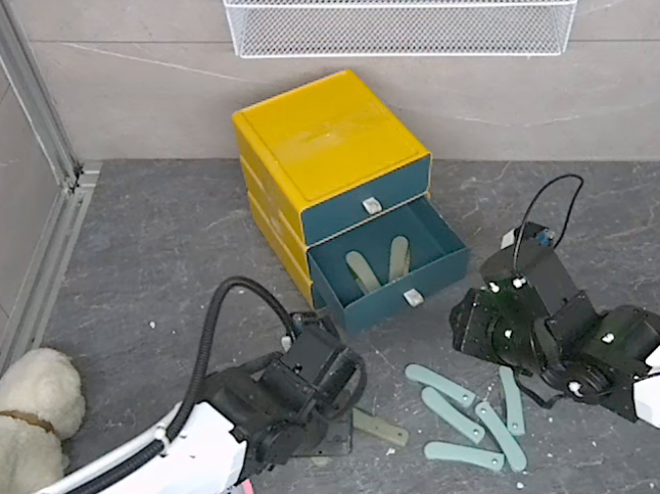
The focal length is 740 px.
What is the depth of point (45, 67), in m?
1.129
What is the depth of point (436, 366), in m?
0.991
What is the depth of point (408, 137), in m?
0.964
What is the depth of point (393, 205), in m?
0.969
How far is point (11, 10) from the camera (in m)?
1.046
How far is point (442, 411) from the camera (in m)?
0.946
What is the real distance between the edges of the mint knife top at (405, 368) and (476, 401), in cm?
10.0
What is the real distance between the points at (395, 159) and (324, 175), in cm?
9.1
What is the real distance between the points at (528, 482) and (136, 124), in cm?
81.2
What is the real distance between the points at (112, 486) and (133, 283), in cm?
62.7
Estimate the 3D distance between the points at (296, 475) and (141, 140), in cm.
62.7
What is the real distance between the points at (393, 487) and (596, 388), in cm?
39.6
